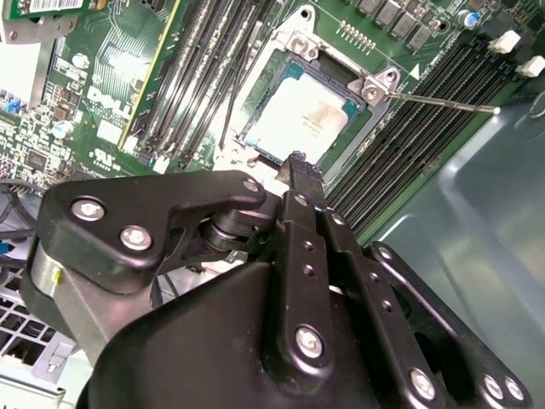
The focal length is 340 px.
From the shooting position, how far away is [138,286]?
0.232 ft

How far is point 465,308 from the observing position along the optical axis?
15.2 cm

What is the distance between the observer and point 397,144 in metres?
0.20

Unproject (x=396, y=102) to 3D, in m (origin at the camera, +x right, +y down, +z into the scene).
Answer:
(0.071, -0.056, 0.190)

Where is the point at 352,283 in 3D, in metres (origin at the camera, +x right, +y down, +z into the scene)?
(0.022, 0.022, 0.092)

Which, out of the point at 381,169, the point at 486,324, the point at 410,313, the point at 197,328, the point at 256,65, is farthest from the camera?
the point at 381,169

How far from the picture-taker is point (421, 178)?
8.43 inches

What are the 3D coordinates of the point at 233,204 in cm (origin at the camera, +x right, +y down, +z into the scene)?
(-1.1, 0.0, 10.4)

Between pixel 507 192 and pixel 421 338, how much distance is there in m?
0.11

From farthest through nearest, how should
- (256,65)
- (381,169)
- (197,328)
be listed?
(381,169) → (256,65) → (197,328)

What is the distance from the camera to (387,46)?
6.86 inches

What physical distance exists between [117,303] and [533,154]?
0.626 feet

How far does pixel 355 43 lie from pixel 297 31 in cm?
3.1

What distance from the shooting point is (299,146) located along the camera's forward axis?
7.75 inches

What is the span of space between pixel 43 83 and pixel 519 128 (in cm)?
26.3

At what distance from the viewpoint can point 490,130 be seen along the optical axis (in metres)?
0.19

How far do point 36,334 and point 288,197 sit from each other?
22.1 cm

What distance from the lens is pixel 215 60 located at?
0.18 metres

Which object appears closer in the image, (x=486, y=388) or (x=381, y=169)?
(x=486, y=388)

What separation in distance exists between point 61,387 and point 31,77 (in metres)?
0.19

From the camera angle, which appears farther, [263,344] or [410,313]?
[410,313]

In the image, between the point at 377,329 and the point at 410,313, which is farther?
the point at 410,313

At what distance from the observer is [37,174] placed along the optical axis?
0.738 feet
